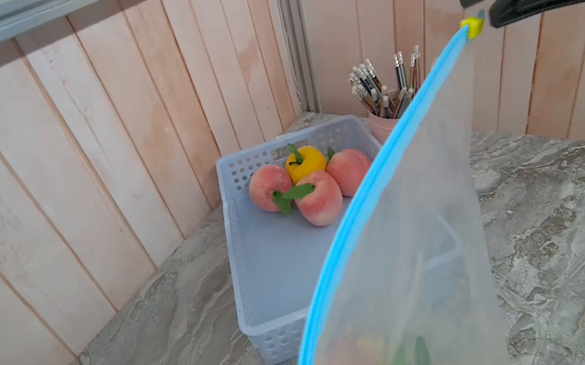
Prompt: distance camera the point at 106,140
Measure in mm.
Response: Approx. 515 mm.

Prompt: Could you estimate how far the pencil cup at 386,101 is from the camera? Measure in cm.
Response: Approx. 55.7 cm.

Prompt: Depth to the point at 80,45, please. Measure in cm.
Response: Approx. 47.4 cm.

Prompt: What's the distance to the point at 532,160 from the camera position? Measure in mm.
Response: Approx. 602 mm.

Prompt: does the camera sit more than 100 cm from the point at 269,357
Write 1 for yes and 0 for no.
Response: 0

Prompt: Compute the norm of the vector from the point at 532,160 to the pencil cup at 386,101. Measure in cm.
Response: Approx. 26.0 cm.

